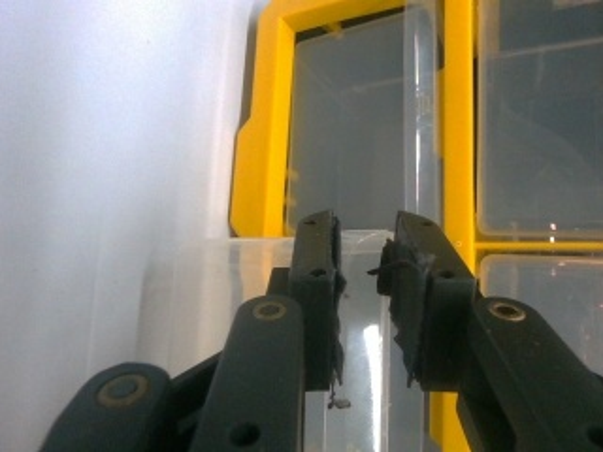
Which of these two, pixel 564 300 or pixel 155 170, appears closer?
pixel 564 300

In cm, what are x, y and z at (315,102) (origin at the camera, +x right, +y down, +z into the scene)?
(0.8, -6.5, 21.7)

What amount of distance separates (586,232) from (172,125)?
0.574 feet

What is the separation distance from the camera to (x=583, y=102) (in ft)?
0.508

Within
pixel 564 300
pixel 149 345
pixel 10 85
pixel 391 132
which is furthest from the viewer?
pixel 391 132

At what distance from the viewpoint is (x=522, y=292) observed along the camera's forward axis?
158mm

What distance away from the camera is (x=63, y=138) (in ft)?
0.466

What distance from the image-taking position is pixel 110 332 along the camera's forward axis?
15.6 centimetres

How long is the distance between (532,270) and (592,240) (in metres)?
0.024

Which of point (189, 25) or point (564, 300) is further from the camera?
point (189, 25)

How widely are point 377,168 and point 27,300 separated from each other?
0.145 m

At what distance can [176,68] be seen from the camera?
0.609 ft

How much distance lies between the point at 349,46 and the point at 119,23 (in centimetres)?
10.9

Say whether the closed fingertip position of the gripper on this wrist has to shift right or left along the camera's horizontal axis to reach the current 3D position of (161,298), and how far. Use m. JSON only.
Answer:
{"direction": "left", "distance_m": 0.074}

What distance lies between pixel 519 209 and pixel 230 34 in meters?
0.168

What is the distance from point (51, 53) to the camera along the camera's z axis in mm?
139

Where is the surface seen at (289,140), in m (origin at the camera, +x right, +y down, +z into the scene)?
(-0.006, -0.046, 0.221)

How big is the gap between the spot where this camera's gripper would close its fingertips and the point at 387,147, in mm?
94

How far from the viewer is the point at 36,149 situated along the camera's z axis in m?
0.135

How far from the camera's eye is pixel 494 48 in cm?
17.3

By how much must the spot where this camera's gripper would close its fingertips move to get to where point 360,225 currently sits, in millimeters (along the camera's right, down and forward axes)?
(13, -7, 81)

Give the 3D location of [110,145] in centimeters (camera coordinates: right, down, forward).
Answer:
(-7.1, -3.0, 15.7)

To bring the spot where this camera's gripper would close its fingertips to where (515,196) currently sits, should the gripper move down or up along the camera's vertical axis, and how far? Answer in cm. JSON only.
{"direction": "up", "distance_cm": 1.8}

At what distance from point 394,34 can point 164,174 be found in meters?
0.128

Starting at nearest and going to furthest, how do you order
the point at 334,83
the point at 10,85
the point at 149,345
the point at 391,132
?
the point at 10,85 < the point at 149,345 < the point at 391,132 < the point at 334,83

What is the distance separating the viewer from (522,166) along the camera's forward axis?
16.2cm

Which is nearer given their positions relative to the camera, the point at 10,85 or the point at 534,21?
the point at 10,85
